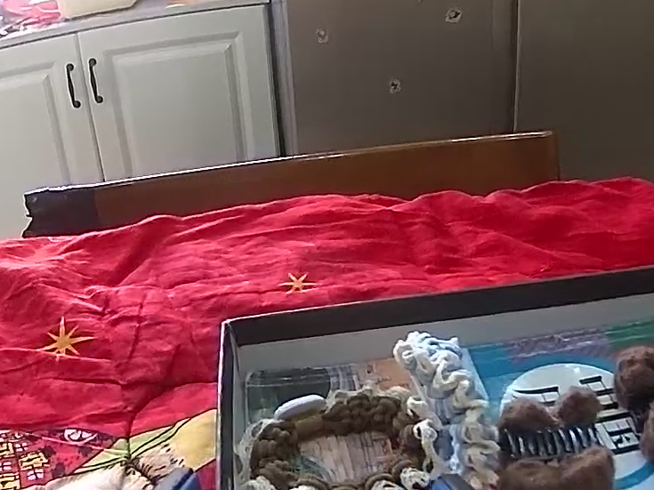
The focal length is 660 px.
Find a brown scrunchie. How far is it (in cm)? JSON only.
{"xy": [367, 411], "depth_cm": 27.0}
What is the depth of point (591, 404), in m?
0.237
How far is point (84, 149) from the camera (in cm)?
153.3
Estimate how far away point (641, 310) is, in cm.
31.4
